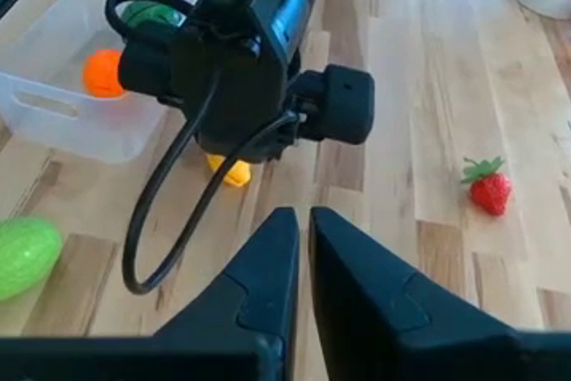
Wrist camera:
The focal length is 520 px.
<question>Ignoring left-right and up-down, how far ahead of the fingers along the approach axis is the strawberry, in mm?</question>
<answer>The along-axis distance from the fingertips to the strawberry works out to 297 mm.</answer>
